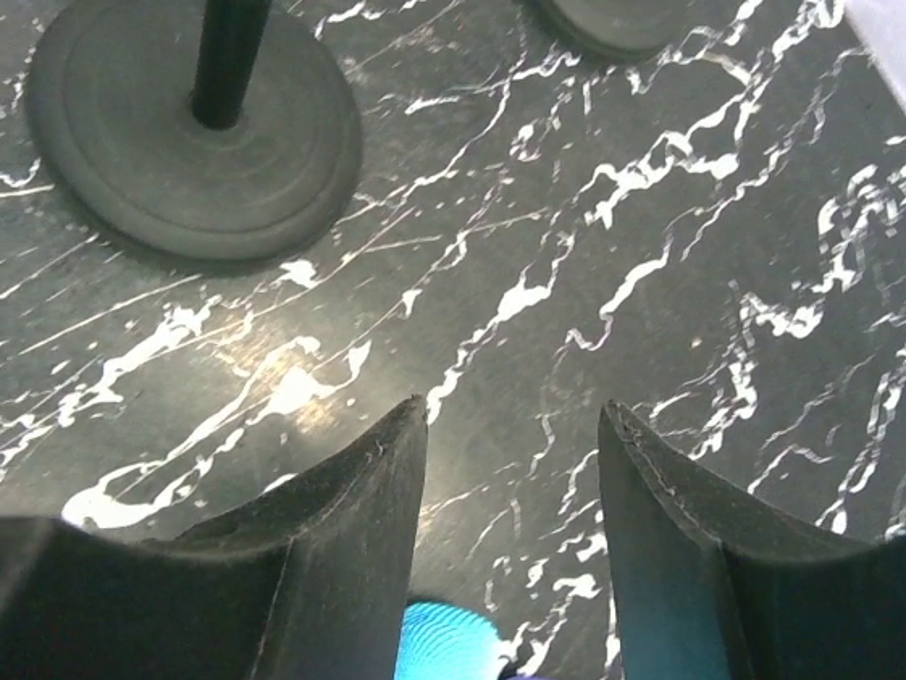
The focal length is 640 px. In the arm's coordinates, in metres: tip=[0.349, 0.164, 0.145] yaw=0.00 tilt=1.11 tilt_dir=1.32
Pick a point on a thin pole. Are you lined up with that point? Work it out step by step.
Thin pole: pixel (231, 34)
Where the gripper would land if it went straight down: (375, 430)
Offset right in the image ≈ -0.068 m
Offset up in the image ≈ 0.110 m
Image right, in the arm's axes = (cos(yaw), sin(yaw)) = (cos(0.00), sin(0.00)) = (1.000, 0.000)
Image up, in the arm's axes = (-sin(yaw), cos(yaw)) = (0.000, 1.000)
Move = offset right × image right + offset up × image up = -0.068 × (1.000, 0.000) + 0.110 × (0.000, 1.000) = (-0.068, 0.110) m
New position = tip + move = (0.349, 0.164) + (-0.068, 0.110) = (0.281, 0.274) m
Length of the move = √((-0.068)² + 0.110²) = 0.129 m
Lined up (within 0.02 m)? 0.129 ≥ 0.02, so no
